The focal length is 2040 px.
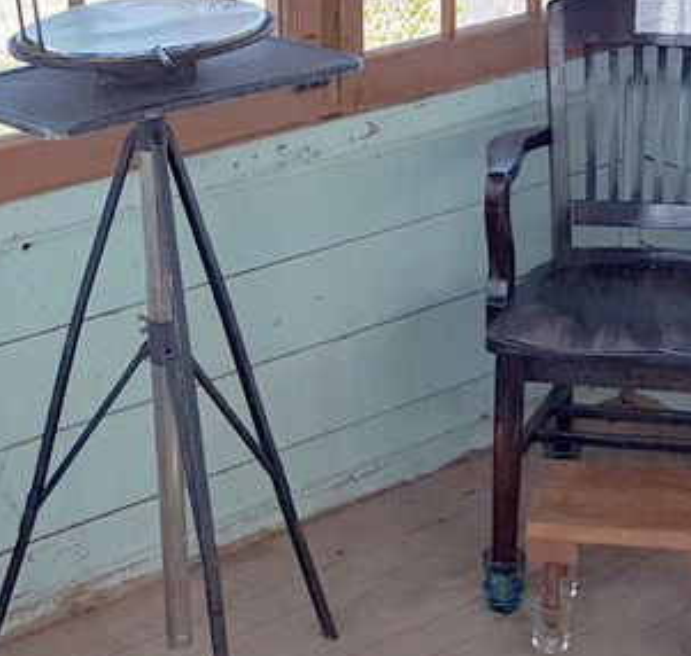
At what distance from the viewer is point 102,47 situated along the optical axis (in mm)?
2933

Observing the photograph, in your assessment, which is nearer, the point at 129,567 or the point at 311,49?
the point at 311,49

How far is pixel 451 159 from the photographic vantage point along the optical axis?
407 centimetres

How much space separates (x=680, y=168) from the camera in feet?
12.9

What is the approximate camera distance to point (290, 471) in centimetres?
404

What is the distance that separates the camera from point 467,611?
3761mm

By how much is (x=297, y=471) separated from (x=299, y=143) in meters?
0.68

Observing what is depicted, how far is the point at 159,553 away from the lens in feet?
12.8

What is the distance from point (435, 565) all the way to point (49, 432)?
95cm

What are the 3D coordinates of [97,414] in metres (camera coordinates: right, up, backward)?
(-0.40, -0.14, -3.31)

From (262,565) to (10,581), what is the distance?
65cm

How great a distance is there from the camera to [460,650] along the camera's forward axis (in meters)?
3.63

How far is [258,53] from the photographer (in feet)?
10.4

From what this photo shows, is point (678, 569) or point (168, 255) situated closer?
point (168, 255)

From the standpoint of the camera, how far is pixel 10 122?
2.88m

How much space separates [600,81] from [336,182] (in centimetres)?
59

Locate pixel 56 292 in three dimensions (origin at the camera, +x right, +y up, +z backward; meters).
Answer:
(-0.50, 0.06, -3.55)

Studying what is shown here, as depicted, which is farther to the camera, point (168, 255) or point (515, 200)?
point (515, 200)

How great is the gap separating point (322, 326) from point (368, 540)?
433 mm

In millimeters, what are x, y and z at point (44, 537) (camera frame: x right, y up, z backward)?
(-541, -378, -3699)

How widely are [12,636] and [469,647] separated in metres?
0.82
